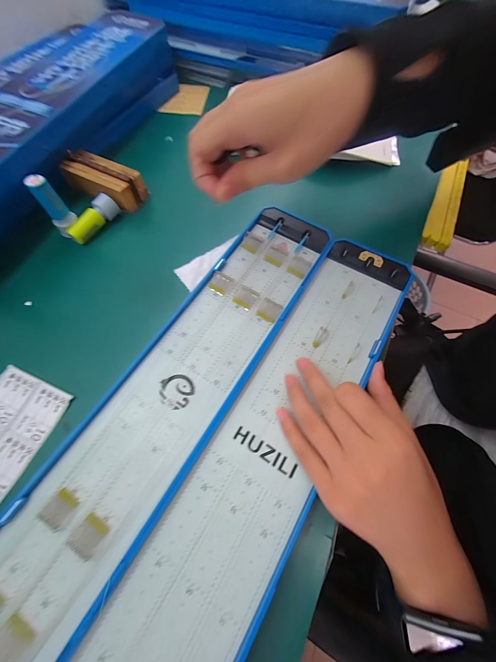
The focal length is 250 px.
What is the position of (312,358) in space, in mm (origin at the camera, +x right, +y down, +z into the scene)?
(58, 24, 221)

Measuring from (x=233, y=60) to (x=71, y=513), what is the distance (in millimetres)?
592

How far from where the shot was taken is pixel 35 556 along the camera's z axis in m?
0.16

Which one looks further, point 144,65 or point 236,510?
point 144,65

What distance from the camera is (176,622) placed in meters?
0.15

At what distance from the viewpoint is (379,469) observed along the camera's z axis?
0.15 meters

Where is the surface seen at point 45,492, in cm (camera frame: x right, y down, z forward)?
(-14.5, 11.6, 17.7)

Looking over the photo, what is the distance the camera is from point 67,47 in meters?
0.31

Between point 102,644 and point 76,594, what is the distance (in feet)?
0.10

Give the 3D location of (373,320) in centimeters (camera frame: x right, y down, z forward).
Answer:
(11.9, -1.0, 23.5)

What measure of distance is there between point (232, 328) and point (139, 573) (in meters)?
0.18

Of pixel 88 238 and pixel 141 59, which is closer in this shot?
pixel 88 238

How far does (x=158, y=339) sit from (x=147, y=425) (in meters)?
0.07

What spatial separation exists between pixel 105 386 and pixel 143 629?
0.17 meters

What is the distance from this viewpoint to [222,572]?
6.33 inches

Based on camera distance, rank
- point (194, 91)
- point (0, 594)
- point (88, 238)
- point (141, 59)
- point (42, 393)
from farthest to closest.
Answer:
point (194, 91) → point (141, 59) → point (88, 238) → point (42, 393) → point (0, 594)

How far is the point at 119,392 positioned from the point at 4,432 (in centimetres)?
9.4

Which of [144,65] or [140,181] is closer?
[140,181]

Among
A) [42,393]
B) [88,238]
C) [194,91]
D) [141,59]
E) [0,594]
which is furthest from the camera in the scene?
[194,91]

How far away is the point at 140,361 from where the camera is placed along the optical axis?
218mm

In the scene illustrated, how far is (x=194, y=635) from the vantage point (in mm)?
148

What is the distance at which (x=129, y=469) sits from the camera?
0.18 metres

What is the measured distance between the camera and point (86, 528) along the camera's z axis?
16.9 cm
